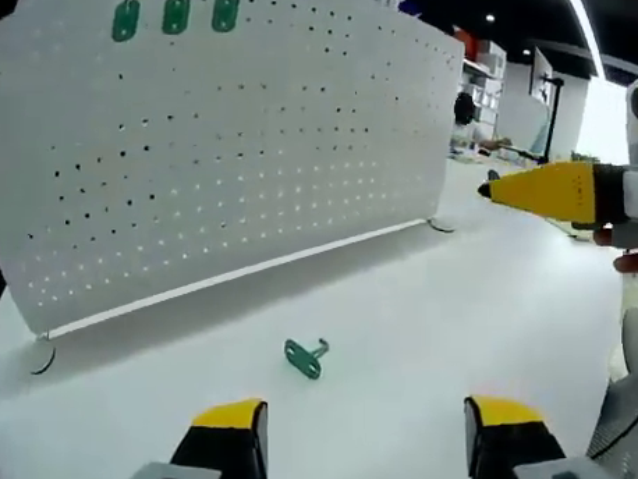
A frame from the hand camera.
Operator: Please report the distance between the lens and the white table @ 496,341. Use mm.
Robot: 270mm
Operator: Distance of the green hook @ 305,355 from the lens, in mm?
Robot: 236mm
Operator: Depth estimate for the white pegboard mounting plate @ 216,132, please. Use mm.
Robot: 285mm
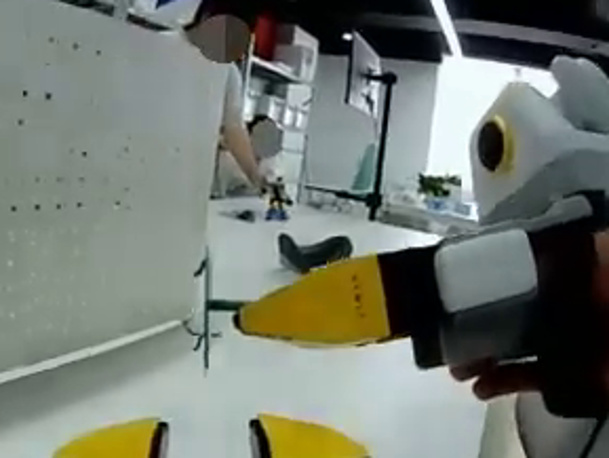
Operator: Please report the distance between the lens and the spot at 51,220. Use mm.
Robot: 372mm
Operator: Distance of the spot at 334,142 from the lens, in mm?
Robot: 5692mm
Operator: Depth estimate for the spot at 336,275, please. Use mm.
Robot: 139mm
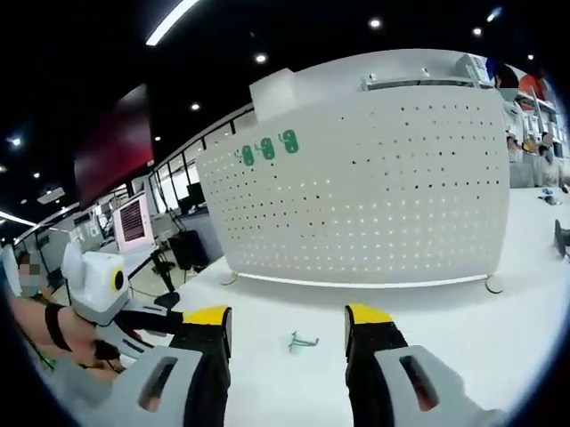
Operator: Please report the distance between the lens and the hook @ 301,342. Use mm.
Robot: 266mm
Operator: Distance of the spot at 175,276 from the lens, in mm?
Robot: 2375mm
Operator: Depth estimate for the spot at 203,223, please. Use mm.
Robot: 2259mm
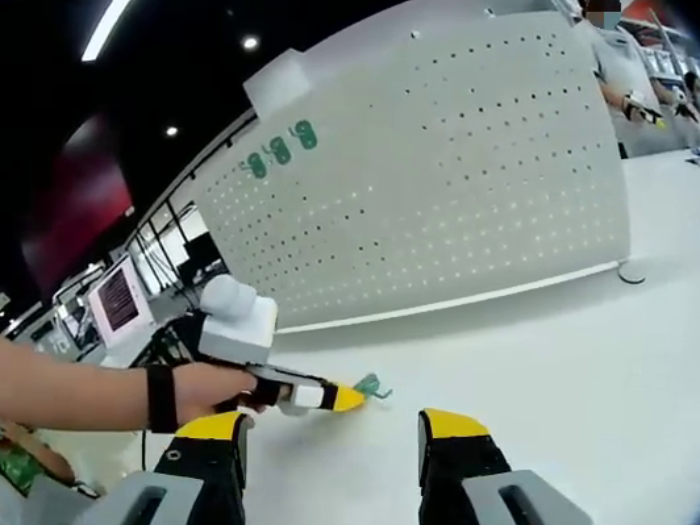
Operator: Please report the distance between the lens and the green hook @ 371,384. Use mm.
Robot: 301mm
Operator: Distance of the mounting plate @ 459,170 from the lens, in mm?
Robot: 322mm
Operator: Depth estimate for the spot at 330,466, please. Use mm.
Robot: 219mm
